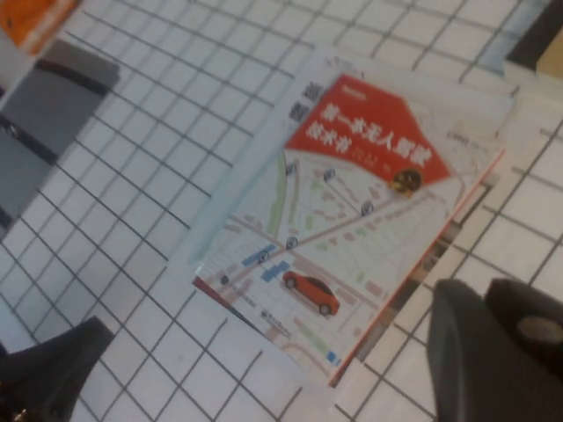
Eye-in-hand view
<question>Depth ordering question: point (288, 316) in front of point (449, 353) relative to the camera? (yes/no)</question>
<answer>no</answer>
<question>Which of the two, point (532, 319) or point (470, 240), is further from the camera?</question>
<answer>point (470, 240)</answer>
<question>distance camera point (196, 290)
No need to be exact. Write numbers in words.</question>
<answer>fifty-one centimetres</answer>
